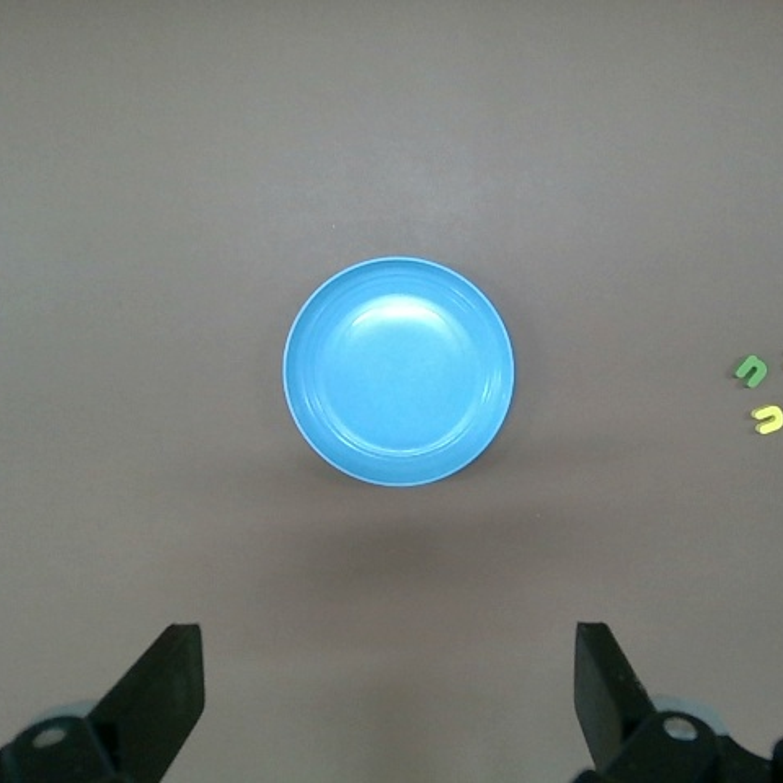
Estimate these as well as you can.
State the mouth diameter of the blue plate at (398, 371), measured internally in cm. 18 cm
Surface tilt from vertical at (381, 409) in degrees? 87 deg
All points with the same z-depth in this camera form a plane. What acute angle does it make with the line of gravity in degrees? 82 deg
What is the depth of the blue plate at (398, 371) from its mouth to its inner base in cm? 2 cm
